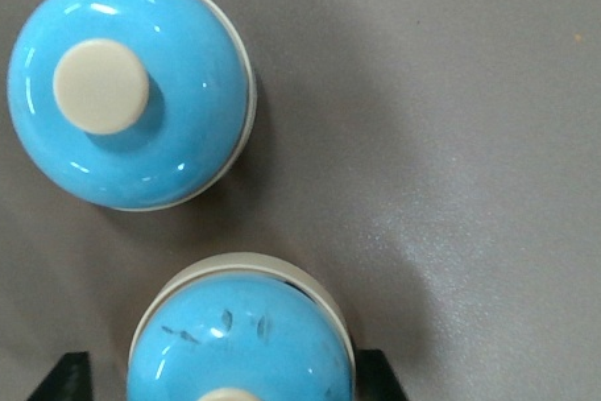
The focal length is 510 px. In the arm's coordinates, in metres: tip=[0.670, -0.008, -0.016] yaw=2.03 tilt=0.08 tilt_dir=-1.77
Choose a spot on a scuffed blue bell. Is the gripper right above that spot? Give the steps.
Scuffed blue bell: at (239, 387)
Where the gripper would land: (223, 364)
Gap right in the picture: about 0.011 m
Gap up in the picture: about 0.017 m, ignoring height (the point only appears below the landing spot because of the viewpoint)
Picture right, in the arm's axes = (cos(yaw), sin(yaw)) = (cos(2.03), sin(2.03)) = (-0.443, 0.896)
Picture up, in the arm's axes = (-sin(yaw), cos(yaw)) = (-0.896, -0.443)
Move = gap right * picture right + gap up * picture up = 0.011 * (-0.443, 0.896) + 0.017 * (-0.896, -0.443) = (-0.020, 0.002) m
Target = tip + move = (0.670, -0.008) + (-0.020, 0.002) = (0.650, -0.006) m
Length of the move = sqrt((-0.020)^2 + 0.002^2) = 0.02010 m
Lined up (within 0.02 m)? 0.02010 >= 0.02, so no
